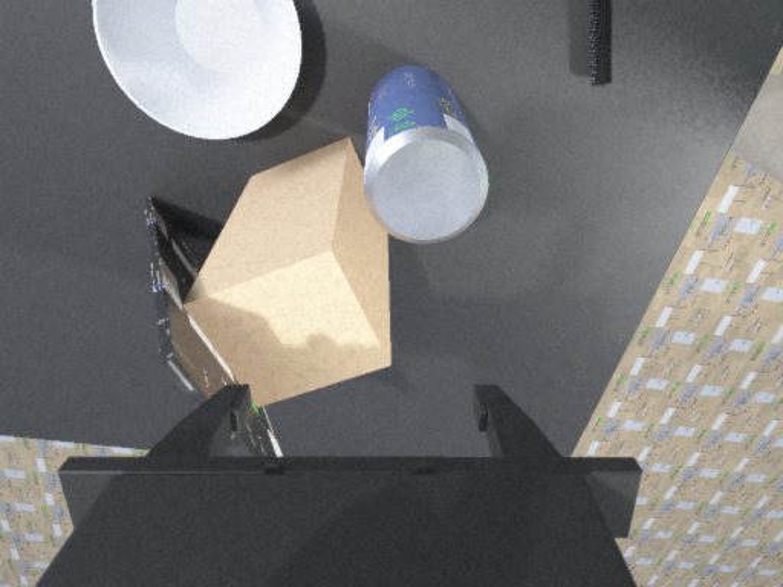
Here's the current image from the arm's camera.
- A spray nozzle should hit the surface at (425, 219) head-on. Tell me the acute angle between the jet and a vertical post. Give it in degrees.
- ~0 deg
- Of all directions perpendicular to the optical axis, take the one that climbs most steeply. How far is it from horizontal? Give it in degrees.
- ~33 deg
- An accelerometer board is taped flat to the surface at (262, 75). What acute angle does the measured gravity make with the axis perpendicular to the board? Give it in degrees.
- ~56 deg
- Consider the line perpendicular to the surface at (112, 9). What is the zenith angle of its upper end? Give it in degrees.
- ~63 deg
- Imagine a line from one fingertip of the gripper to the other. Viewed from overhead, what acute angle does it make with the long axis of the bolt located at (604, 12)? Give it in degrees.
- ~78 deg
